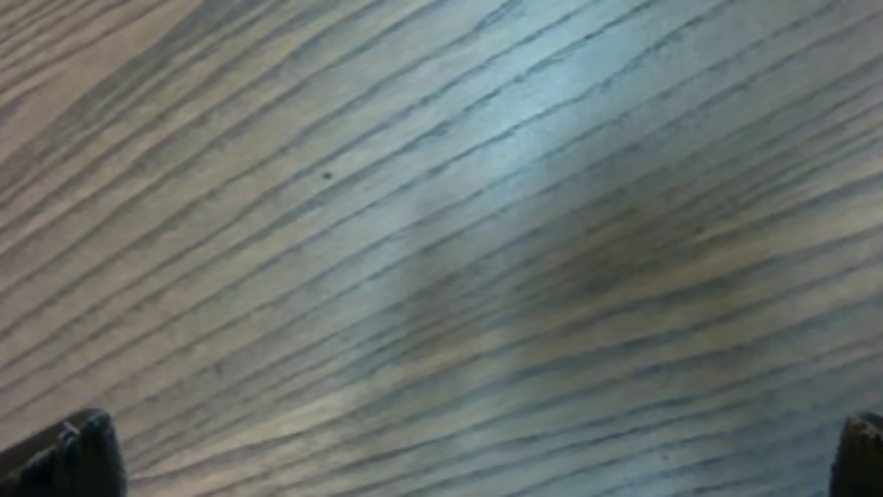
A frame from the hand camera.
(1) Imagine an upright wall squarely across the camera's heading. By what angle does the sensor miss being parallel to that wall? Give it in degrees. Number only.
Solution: 76
